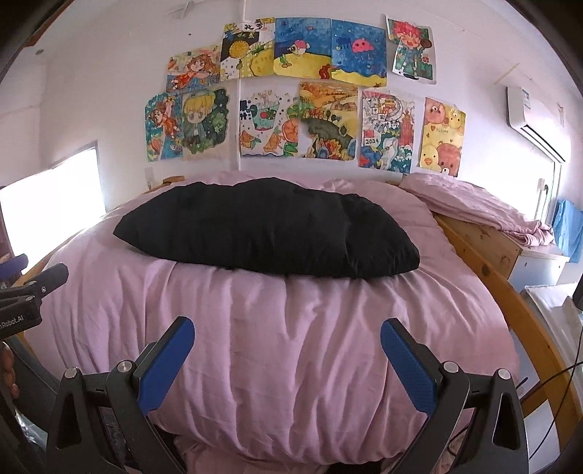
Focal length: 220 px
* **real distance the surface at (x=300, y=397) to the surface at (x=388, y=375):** 10 cm
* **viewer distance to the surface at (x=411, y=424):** 17 cm
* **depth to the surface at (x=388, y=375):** 21 cm
